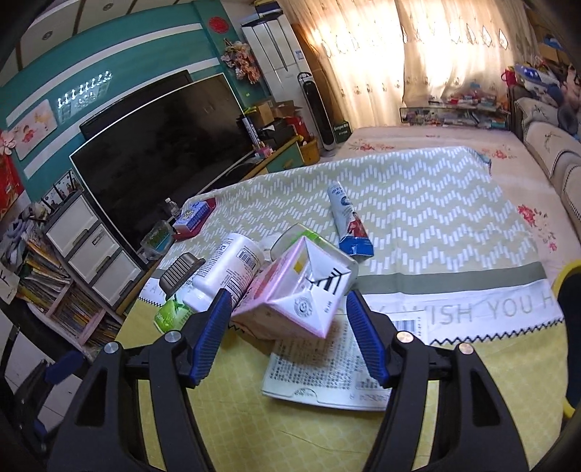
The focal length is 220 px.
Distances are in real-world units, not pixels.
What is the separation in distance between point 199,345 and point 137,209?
1554 millimetres

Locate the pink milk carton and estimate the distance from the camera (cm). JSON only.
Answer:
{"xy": [298, 294], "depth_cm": 11.4}

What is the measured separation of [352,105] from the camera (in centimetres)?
228.8

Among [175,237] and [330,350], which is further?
[175,237]

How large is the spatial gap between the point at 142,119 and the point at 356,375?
174.6 centimetres

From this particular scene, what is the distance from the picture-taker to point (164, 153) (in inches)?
53.25

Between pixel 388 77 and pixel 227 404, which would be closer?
pixel 227 404

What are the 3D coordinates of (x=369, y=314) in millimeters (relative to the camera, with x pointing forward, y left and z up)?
(90, -36, -34)

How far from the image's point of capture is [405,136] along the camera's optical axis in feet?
5.499

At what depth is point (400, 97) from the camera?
1.950 m

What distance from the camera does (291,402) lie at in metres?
0.145

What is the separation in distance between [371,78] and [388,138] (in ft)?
3.047

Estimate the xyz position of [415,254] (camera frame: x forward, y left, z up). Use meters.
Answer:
(0.205, -0.132, -0.017)

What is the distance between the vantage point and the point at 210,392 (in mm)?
170

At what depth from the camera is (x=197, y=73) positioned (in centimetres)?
157.3

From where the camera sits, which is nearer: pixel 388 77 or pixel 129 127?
pixel 129 127

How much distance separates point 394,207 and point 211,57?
8.002ft

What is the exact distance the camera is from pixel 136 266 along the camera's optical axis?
3.642 feet
